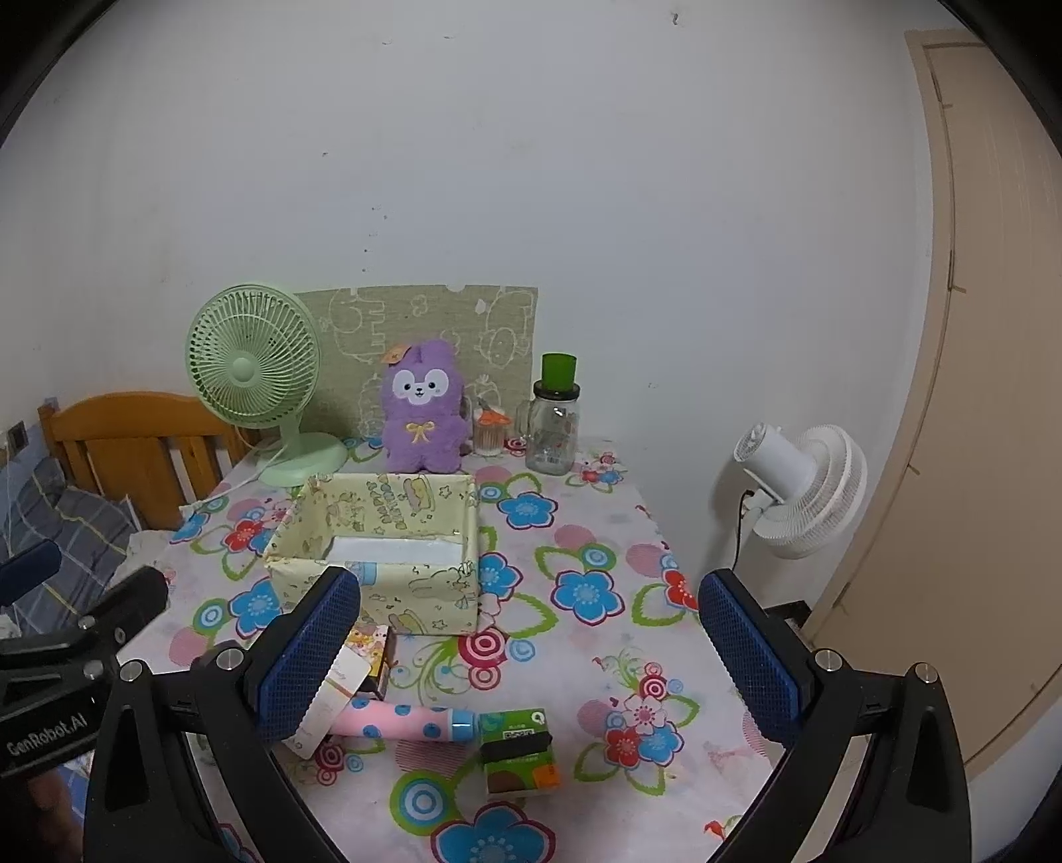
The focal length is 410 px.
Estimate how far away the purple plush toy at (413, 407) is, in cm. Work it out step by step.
Actual size ≈ 12.8 cm
Edge pixels: (383, 408), (460, 406)
Apparent size = √((460 - 383)² + (408 - 406)²) = 77 px
Distance = focal length · actual size / apparent size = 410 · 12.8 / 77 = 68.2 cm
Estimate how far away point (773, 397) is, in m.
0.797
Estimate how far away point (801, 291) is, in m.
0.687
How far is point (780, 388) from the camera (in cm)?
78.7
